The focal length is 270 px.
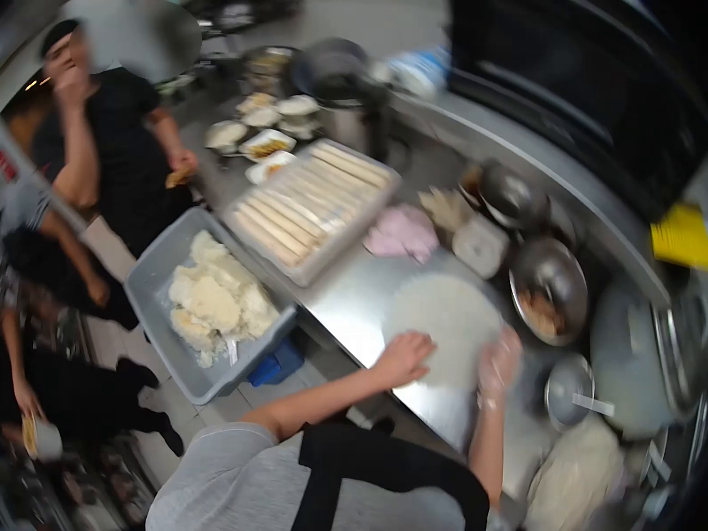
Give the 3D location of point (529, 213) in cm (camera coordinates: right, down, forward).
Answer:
(36.1, -10.8, 46.6)

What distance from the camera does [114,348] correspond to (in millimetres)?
1286

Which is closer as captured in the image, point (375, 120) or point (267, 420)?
point (267, 420)

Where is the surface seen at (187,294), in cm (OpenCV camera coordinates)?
(-50.2, 8.6, 71.3)

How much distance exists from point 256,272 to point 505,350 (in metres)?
0.752

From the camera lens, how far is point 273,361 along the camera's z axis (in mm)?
804

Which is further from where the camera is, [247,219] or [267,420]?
[247,219]

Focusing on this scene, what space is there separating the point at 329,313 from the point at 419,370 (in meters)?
0.220

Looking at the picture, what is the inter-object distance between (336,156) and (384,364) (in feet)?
1.628

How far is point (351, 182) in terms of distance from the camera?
614 millimetres

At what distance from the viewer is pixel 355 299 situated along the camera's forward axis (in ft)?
1.876

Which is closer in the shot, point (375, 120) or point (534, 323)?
point (534, 323)

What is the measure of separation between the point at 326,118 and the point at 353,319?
0.556 m

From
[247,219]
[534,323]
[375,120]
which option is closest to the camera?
[534,323]

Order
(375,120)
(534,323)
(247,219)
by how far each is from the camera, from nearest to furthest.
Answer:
(534,323), (247,219), (375,120)

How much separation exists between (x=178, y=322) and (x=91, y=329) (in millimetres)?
1568

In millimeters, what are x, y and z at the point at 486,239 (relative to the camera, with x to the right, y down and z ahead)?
(276, -55, 517)

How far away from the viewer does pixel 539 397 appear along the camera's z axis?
16.95 inches

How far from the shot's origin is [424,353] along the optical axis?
0.485m

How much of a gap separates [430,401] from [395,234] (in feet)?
1.228

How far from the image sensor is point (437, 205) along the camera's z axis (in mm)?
663

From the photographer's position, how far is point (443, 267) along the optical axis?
0.606m

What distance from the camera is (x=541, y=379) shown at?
0.447 metres
